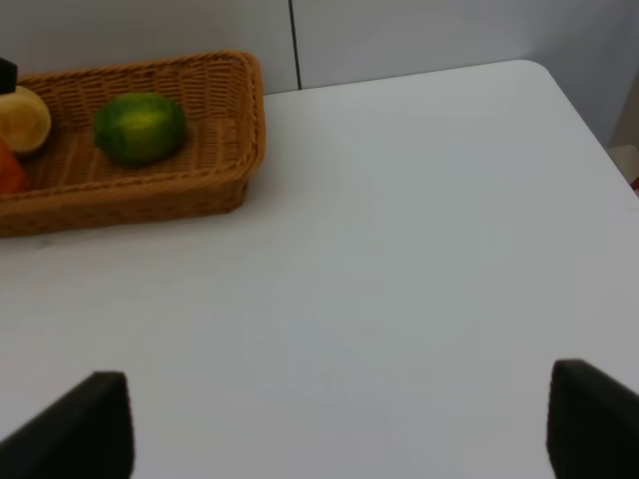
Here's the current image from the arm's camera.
Prompt: In gripper-forward terms, how far away is the tan basket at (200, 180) from the tips? Report lengths in inches. No need to be exact.
Response: 14 in.

Prompt: Do you need to move left to be aligned with the tan basket? Yes or no?
Response: Yes.

